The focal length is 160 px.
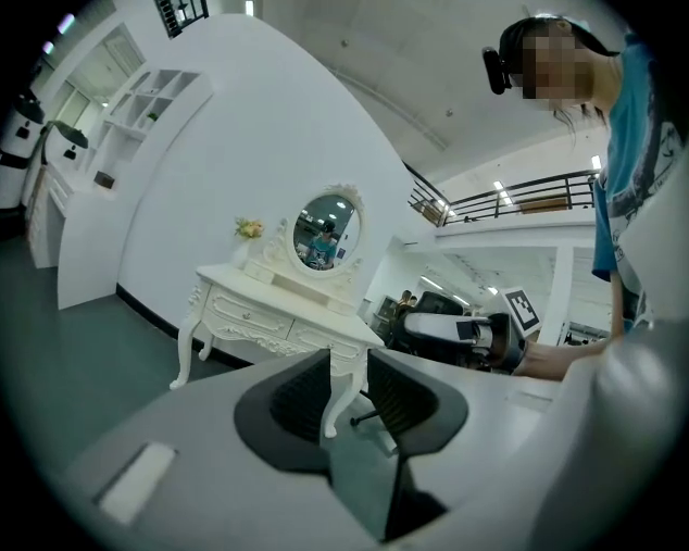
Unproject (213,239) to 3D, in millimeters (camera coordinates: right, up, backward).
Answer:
(-845, 229, -887)

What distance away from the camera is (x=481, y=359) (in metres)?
0.138

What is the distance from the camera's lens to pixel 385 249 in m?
1.234

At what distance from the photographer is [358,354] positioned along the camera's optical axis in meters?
0.793

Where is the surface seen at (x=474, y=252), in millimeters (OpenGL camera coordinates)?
(2308, 402, -2448)

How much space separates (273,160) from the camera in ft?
3.059

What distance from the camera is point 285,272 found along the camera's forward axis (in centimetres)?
102.9

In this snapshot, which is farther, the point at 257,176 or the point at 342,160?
the point at 342,160

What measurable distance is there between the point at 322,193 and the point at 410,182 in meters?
0.794

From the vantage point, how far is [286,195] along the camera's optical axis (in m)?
0.987

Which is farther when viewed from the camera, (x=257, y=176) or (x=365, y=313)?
(x=365, y=313)

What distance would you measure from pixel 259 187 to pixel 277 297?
2.424ft

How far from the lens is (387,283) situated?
4.150 m

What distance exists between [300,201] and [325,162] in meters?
0.350

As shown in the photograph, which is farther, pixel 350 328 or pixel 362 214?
pixel 362 214

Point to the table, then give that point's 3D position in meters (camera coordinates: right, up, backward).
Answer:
[276, 308], at (-0.291, -0.140, -0.670)

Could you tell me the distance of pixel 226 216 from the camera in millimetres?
895

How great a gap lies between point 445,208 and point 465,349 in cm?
420.1
